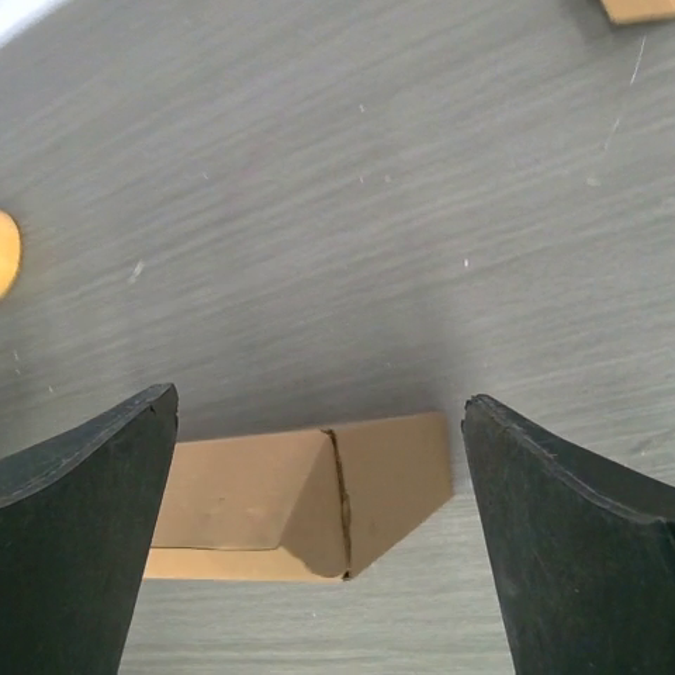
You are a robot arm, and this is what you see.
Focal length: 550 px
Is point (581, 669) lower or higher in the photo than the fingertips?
lower

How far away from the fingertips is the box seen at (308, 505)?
0.070 m

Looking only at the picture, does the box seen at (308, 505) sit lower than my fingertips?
yes

